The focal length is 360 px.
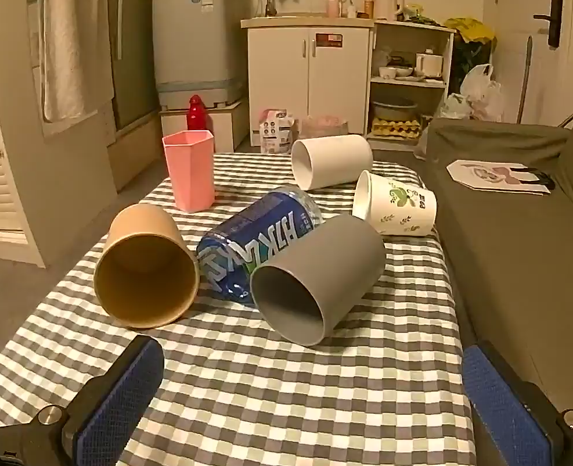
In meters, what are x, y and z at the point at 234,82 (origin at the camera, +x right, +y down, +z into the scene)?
(-0.322, -0.901, 2.013)

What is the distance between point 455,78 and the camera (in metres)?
1.875

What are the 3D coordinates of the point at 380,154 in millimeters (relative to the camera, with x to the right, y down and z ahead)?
(555, -470, 2047)

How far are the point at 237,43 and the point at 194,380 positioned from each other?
2113 millimetres

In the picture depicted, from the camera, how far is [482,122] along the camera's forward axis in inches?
43.23

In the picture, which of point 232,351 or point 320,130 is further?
point 320,130

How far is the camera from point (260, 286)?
0.281 metres

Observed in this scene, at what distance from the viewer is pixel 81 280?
1.102 ft

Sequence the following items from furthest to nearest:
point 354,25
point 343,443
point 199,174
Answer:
point 354,25, point 199,174, point 343,443

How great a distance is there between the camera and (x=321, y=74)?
1.904 metres

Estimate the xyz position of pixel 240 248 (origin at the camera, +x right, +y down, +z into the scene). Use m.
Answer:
(-0.036, 0.012, 0.276)

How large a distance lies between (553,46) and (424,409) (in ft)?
5.562

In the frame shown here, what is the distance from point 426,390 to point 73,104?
1492 mm

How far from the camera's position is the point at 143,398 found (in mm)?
89

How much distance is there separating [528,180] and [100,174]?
1.769 meters

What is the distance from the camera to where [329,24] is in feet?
5.718

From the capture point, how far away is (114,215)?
59.79 inches

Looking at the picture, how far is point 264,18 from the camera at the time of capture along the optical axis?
1773 mm

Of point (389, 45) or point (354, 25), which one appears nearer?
point (354, 25)

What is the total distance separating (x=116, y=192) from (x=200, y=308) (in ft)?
5.303

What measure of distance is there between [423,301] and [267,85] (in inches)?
76.39

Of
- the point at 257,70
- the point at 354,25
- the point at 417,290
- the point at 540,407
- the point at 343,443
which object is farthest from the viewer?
the point at 257,70

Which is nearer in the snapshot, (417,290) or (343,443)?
(343,443)
